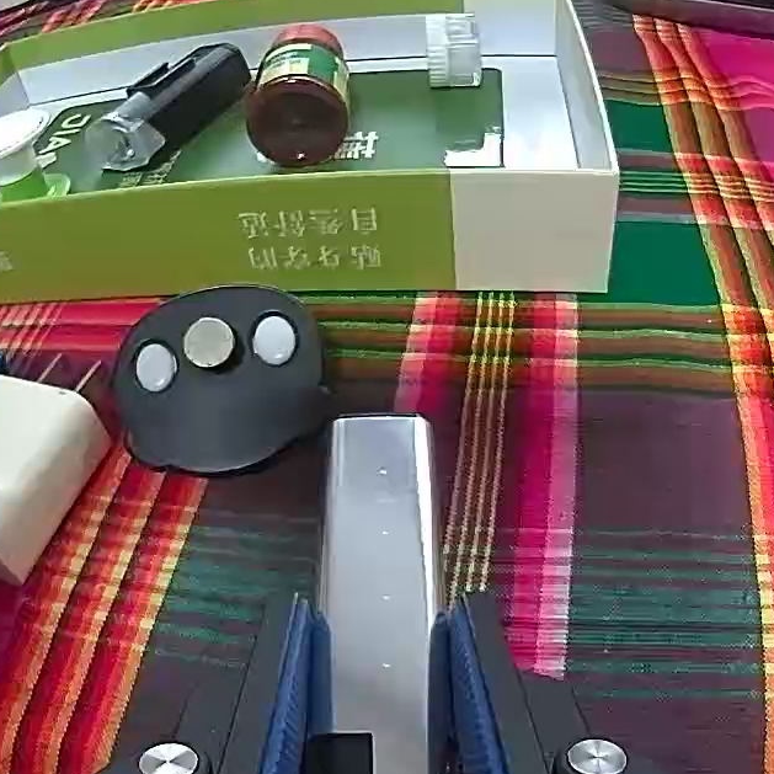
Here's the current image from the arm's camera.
Estimate depth: the green-and-white box at x=414, y=208. -> 166 mm
How much jaw opening does the black round holder at x=229, y=407 require? -> 45 mm
